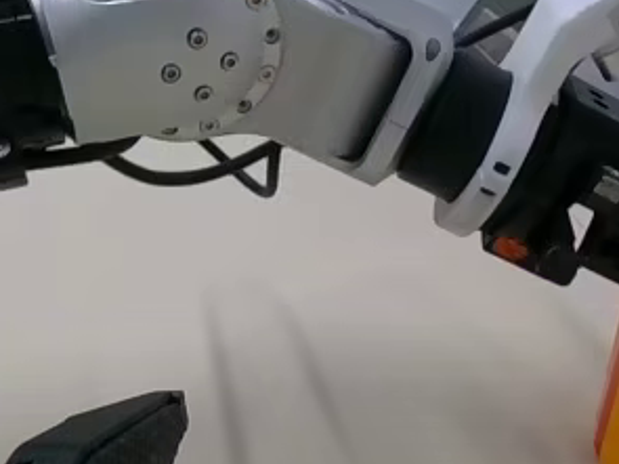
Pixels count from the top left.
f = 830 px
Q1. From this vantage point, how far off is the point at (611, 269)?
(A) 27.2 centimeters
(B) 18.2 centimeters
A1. A

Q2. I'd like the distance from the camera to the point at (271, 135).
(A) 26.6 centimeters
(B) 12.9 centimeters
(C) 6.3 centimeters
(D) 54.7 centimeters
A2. A

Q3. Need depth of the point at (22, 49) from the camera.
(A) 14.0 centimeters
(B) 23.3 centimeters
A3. B

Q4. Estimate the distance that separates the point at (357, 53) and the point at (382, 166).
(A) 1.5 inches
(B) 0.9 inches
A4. A

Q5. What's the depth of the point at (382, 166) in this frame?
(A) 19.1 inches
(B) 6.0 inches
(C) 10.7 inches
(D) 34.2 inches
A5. C

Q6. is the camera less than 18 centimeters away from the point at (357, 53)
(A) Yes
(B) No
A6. B

